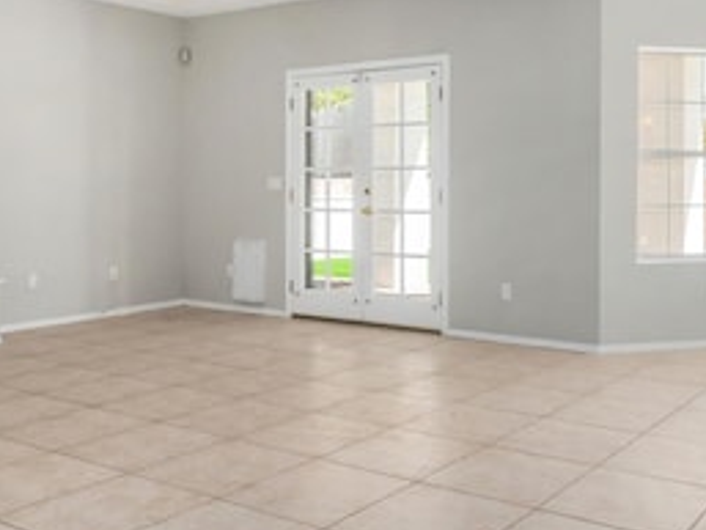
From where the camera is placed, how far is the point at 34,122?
709 cm

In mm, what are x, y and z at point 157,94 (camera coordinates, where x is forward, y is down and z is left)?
(8017, -1592, 1759)

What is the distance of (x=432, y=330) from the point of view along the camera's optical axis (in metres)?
6.71

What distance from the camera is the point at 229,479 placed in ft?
12.0

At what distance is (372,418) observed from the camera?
175 inches

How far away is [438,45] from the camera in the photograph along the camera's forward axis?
6407 mm

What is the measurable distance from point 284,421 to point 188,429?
17.9 inches

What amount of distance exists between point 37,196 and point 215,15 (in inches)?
88.3

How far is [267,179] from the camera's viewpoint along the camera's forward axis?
7.67 metres

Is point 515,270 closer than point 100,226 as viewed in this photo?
Yes

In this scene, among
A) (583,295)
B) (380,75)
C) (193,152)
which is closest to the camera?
(583,295)

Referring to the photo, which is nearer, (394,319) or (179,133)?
(394,319)

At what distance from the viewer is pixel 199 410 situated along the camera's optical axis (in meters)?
4.71

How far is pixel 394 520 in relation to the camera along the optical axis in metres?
3.16

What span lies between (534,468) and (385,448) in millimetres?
698

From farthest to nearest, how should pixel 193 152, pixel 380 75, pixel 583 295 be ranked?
pixel 193 152 > pixel 380 75 > pixel 583 295

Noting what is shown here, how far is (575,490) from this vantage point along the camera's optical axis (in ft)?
11.0

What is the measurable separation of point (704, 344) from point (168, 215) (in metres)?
4.93

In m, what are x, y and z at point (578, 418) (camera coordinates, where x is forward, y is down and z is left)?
(4.28, 0.77, -1.15)

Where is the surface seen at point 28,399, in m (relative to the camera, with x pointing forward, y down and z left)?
(5.05, 0.70, 1.72)

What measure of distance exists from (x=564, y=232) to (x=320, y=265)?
2419mm

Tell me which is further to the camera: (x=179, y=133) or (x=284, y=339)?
(x=179, y=133)

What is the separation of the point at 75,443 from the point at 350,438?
124 centimetres
